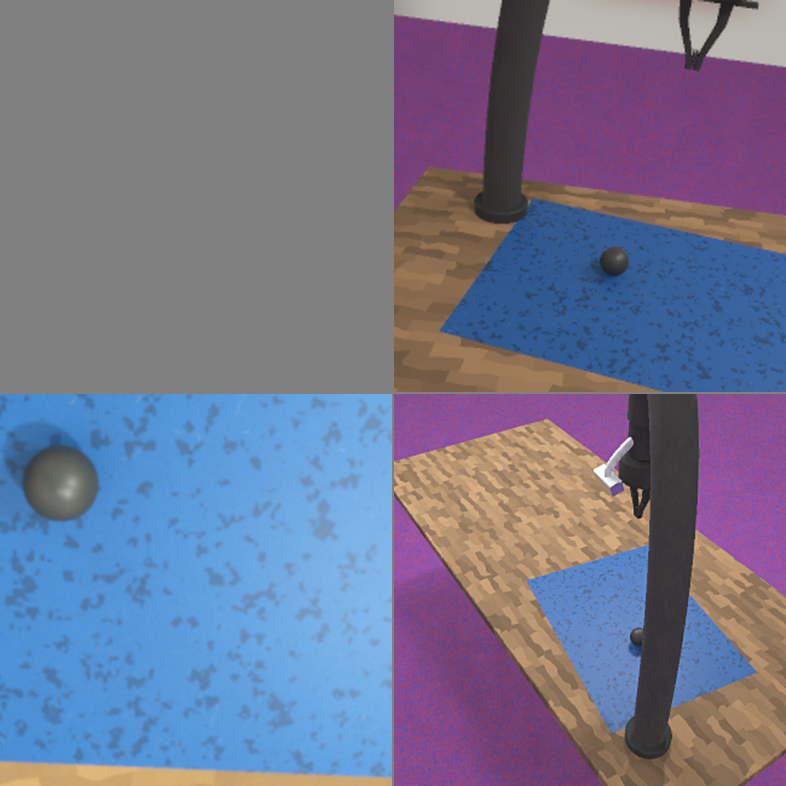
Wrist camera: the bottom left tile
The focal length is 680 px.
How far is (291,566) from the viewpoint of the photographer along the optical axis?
0.424 meters

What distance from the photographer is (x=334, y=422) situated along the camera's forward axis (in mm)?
397

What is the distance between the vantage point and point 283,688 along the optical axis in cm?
45.1

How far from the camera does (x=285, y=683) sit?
17.70 inches

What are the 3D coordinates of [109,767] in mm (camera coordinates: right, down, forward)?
(-59, 121, 463)

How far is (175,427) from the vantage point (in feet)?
1.287

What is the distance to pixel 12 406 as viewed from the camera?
0.383 metres

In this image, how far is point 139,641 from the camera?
1.425 ft

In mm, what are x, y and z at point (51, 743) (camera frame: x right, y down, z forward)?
(-97, 103, 455)

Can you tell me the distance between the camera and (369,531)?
0.419 meters

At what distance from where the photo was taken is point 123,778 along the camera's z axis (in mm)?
466
